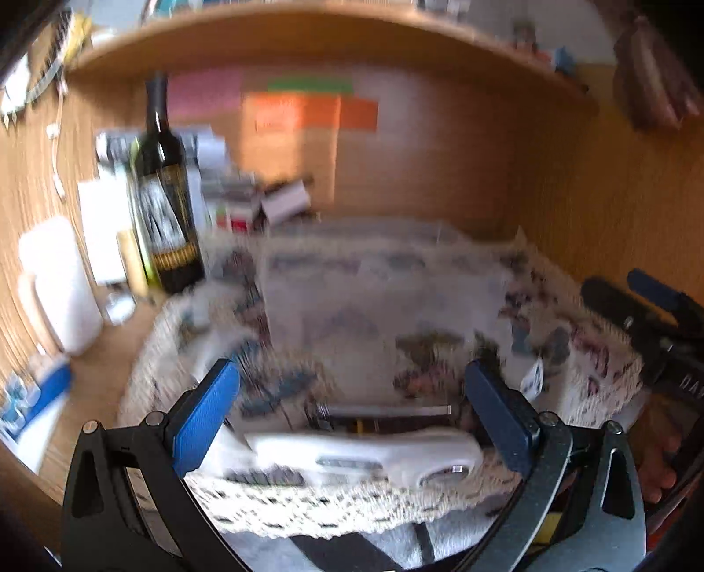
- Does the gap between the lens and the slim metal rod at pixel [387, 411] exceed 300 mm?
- Nope
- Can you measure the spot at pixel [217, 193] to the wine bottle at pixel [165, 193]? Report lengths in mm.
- Just about 88 mm.
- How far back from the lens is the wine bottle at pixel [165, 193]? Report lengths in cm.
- Roughly 24.0 cm.
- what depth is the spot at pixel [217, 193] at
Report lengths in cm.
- It's about 32.0 cm away.
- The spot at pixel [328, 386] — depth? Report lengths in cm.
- Approximately 21.3 cm.
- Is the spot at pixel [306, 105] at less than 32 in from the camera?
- Yep
